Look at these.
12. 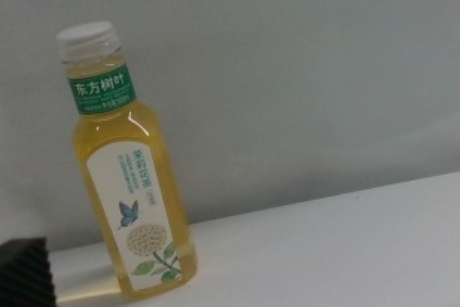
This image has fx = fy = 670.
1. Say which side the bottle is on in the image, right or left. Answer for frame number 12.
left
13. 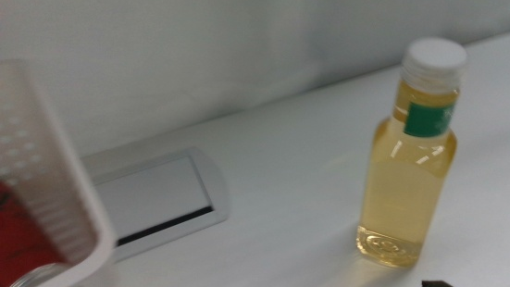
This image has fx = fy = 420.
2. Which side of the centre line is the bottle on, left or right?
right
